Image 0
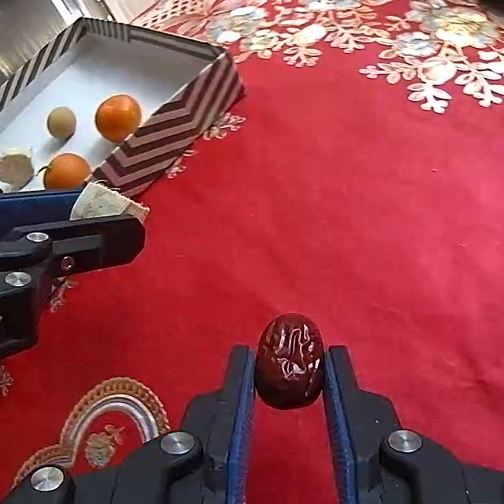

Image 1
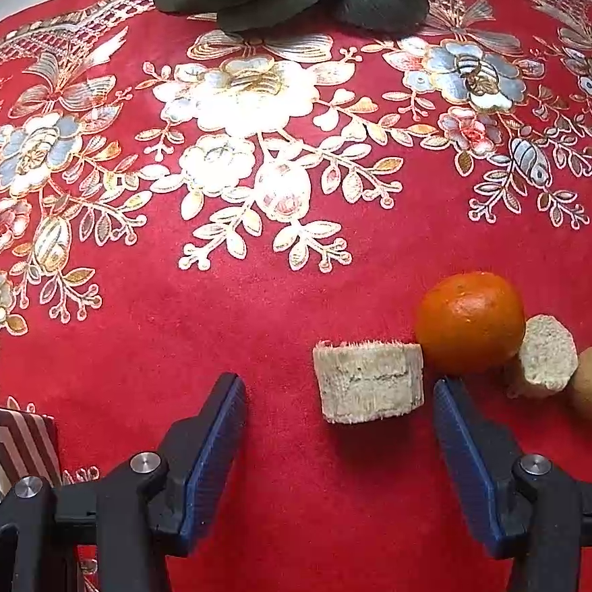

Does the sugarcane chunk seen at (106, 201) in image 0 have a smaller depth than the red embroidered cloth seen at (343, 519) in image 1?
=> Nope
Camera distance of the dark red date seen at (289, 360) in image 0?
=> 5 inches
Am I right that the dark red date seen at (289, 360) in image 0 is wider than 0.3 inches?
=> Yep
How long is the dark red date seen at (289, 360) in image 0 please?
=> 1 inch
